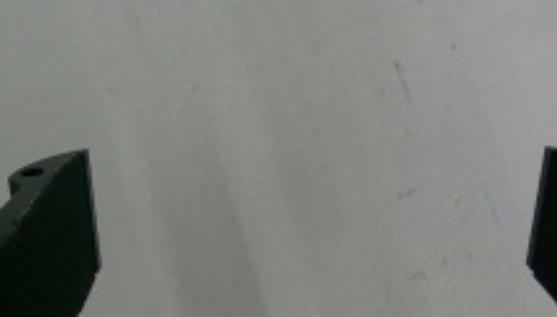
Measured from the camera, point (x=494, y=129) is 7.8 in away.
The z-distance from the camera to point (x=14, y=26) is 7.0 in.
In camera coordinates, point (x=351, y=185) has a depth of 7.4 in.
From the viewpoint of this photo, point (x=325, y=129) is 7.4 in away.
